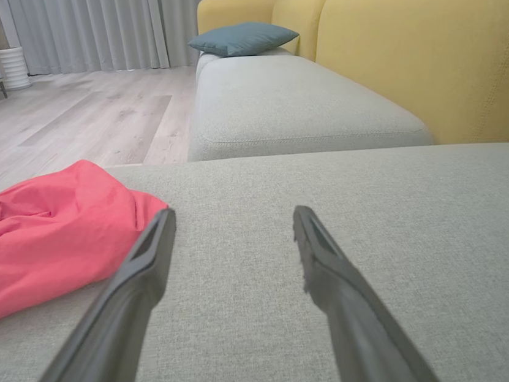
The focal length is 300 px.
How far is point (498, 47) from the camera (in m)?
0.554
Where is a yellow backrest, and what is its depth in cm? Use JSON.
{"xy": [481, 40], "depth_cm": 57.8}
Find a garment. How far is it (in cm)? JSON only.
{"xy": [49, 237], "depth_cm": 24.3}
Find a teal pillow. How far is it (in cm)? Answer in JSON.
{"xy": [245, 40], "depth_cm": 160.0}
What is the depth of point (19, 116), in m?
2.058
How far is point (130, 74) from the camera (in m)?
3.268
